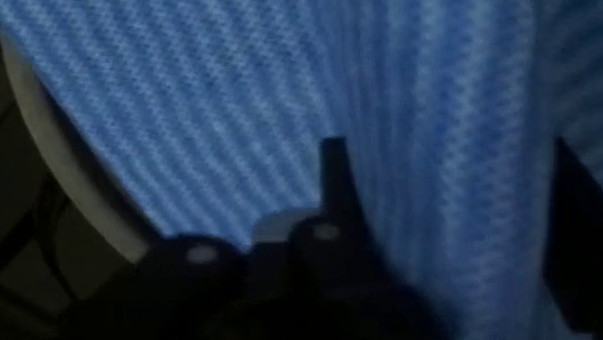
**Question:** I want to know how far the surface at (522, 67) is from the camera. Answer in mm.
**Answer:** about 121 millimeters

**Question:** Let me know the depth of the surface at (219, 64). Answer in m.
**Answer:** about 0.168 meters

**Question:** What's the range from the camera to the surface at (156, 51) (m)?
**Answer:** about 0.167 meters

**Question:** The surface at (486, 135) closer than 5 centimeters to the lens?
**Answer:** no

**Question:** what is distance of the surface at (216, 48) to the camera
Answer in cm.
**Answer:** about 16.6 centimeters

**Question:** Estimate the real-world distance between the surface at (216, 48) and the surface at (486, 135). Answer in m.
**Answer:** about 0.065 meters

